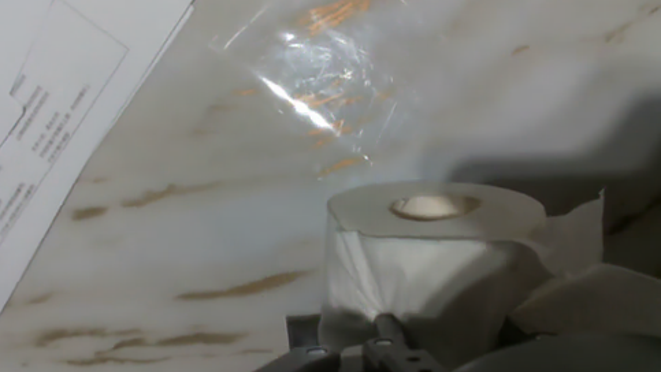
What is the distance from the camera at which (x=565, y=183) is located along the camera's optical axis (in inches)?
12.34

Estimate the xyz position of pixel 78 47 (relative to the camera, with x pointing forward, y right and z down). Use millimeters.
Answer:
(327, -131, -72)

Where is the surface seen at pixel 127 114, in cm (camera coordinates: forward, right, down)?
(32.9, -10.6, -3.8)

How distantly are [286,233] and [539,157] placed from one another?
13.6 centimetres

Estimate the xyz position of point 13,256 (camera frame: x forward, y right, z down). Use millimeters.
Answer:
(343, -174, 39)

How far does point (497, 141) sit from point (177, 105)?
16.7 cm

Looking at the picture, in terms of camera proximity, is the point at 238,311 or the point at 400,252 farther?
the point at 238,311

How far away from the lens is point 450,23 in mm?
310

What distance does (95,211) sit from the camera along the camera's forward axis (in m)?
0.336

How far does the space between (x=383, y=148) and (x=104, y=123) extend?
148 millimetres

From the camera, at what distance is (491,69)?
311 mm

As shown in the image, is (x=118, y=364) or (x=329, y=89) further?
(x=118, y=364)

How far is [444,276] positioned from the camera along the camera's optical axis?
18.2 centimetres

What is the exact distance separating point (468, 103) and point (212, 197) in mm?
142

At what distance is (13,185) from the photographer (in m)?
0.338

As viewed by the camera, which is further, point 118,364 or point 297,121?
point 118,364

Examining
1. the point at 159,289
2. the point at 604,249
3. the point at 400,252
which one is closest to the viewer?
the point at 400,252

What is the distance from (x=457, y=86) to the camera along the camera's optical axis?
313mm

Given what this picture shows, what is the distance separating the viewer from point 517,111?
0.312 metres

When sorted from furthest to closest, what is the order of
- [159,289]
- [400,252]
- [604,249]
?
[159,289] > [604,249] > [400,252]

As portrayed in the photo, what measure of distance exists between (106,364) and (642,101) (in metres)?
0.315

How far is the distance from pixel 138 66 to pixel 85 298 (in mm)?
130

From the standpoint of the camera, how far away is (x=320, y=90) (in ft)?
1.047
